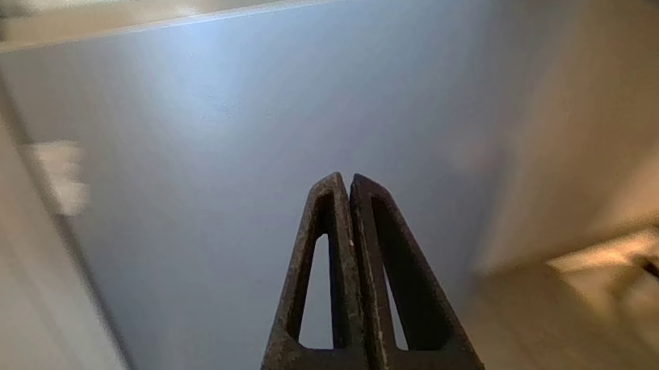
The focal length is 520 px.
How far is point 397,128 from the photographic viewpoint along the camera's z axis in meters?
0.65

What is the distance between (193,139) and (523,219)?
0.75 metres

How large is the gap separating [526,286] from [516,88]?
2.214 ft

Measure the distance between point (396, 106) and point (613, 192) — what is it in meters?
0.72

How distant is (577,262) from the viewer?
127.1cm

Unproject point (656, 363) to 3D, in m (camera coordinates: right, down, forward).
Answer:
(0.668, 0.366, 1.087)

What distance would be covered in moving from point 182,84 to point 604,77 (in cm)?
68.7

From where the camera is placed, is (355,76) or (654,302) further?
(654,302)

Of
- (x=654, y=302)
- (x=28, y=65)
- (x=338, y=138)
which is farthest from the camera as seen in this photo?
(x=654, y=302)

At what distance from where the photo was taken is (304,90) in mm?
568

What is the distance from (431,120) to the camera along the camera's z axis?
66.7cm

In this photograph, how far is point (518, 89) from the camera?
69.5 cm

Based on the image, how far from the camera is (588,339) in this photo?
3.687 ft

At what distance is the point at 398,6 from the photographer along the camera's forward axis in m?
0.55

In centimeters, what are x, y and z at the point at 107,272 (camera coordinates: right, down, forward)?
(-27.3, 10.6, 62.4)

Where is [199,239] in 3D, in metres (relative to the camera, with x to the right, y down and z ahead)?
(-0.164, 0.068, 0.647)

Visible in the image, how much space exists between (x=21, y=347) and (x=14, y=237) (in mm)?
230

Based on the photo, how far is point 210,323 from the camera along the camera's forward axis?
76.5cm

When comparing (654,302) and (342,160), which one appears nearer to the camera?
(342,160)

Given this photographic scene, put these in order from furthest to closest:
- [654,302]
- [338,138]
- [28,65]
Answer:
[654,302] > [338,138] > [28,65]

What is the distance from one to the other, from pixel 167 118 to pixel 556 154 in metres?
0.71

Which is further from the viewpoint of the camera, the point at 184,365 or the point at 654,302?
the point at 654,302

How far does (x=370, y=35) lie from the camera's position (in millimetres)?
557
